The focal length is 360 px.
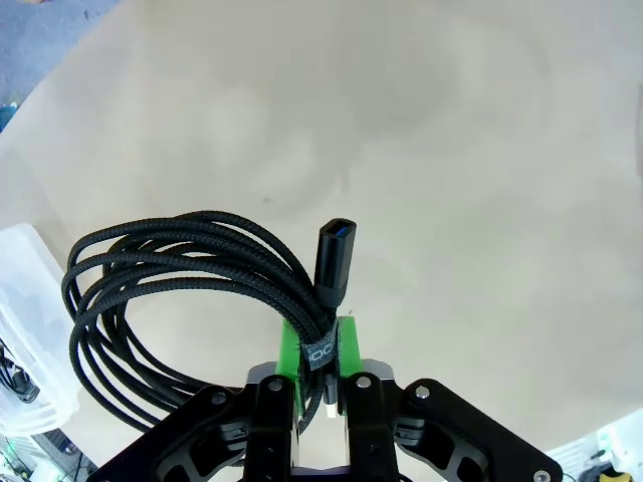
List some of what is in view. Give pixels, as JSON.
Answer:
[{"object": "cables", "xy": [191, 235]}]

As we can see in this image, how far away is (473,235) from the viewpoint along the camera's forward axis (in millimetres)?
248

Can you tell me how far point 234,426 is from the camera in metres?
0.093

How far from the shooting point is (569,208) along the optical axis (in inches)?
8.92

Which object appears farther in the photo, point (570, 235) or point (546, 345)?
point (546, 345)

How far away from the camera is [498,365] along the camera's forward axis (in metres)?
0.291

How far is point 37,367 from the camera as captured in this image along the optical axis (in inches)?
9.39

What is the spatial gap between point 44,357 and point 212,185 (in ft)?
0.731

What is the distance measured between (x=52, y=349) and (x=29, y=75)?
5.367ft

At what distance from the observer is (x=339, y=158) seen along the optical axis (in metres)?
0.241

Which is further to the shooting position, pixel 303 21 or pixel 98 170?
pixel 98 170

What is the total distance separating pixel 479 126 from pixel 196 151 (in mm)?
201

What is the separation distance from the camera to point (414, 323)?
0.936 ft

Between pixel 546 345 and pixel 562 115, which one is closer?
pixel 562 115

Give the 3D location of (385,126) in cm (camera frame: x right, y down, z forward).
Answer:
(4.3, -8.0, 22.8)

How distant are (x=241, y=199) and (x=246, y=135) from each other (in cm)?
4.8

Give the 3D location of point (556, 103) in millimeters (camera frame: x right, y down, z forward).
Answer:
(163, -100, 200)

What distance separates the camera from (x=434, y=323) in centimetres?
28.3
